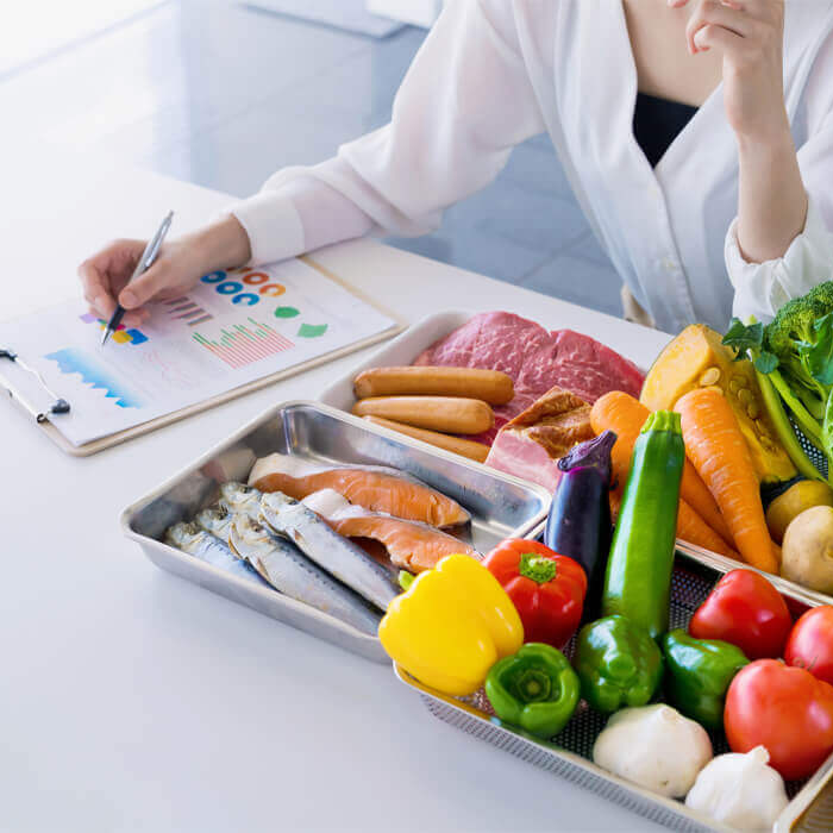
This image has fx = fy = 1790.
For the spot at pixel (37, 437) versus the eggplant, closer to the camera is the eggplant.
The spot at pixel (766, 106) lies at roughly one hundred thirty-seven centimetres from the camera.
The estimated distance from the raw beef slice at pixel (532, 362) to the salmon fillet at pixel (361, 489) is twenty-two centimetres.
